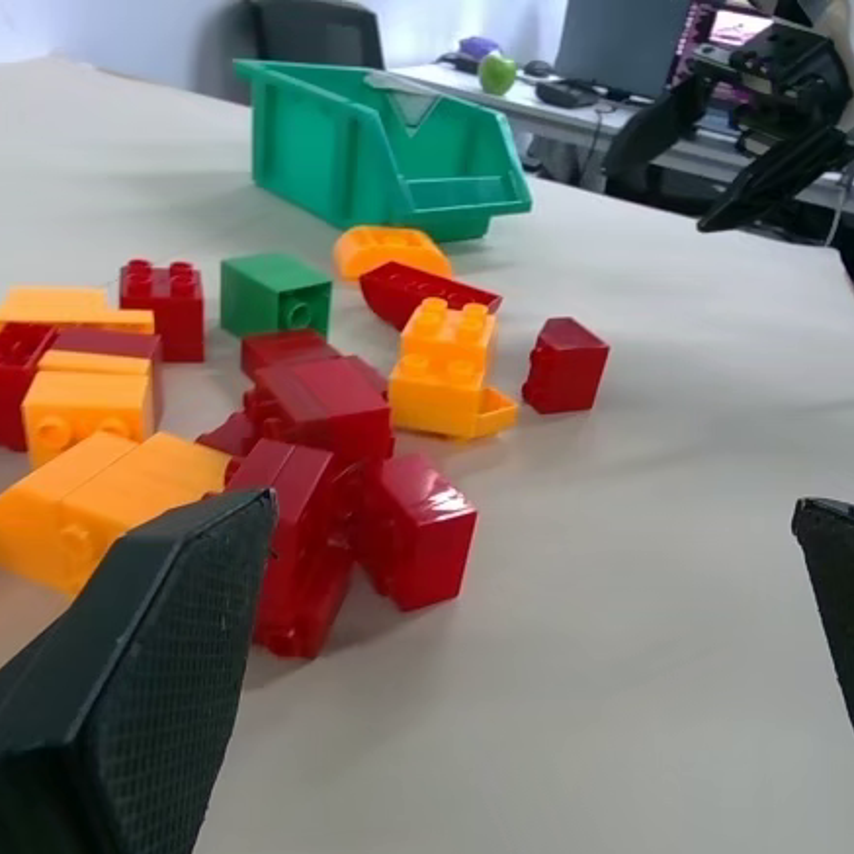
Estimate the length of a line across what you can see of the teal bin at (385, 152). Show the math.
Actual span ≈ 17.8 cm
Edges: (253, 135), (520, 171)
Span in the image = √((520 - 253)² + (171 - 135)²) = 269 px
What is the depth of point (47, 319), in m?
0.247
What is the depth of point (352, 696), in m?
0.183
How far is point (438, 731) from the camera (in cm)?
18.0
